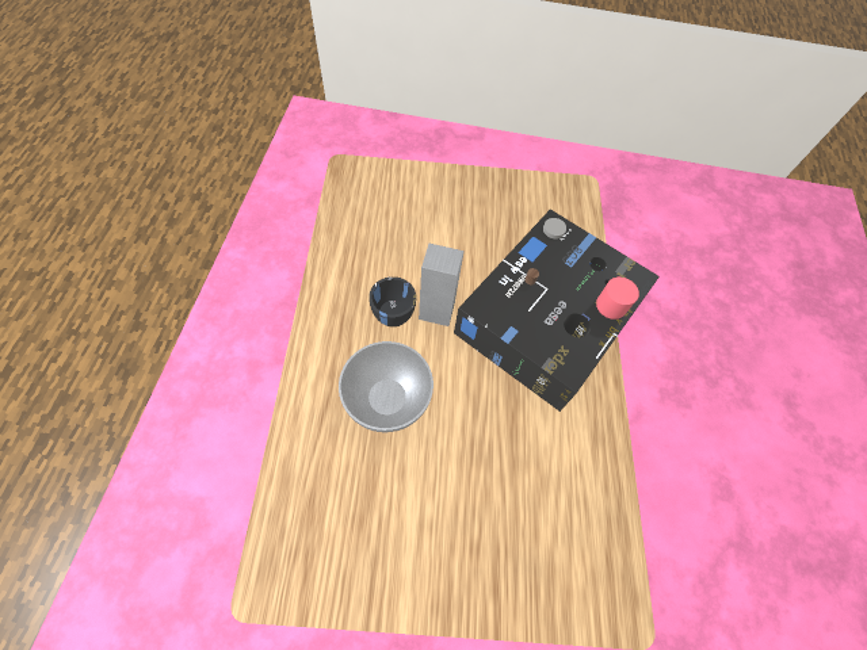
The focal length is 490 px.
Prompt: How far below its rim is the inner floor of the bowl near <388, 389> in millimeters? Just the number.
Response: 42

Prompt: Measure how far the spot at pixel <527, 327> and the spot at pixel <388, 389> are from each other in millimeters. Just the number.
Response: 175

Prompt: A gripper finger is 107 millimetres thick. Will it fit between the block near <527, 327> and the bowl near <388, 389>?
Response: No

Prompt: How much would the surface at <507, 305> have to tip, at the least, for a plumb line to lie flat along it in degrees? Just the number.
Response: 90

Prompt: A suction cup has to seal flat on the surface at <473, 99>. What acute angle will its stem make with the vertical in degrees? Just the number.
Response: 90

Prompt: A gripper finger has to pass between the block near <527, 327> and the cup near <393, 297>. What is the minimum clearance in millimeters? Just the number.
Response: 52

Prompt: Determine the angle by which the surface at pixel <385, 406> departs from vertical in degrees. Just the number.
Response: 89

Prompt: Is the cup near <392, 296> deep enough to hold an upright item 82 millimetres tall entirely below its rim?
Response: No

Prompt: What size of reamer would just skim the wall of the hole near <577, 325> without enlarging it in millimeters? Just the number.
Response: 31

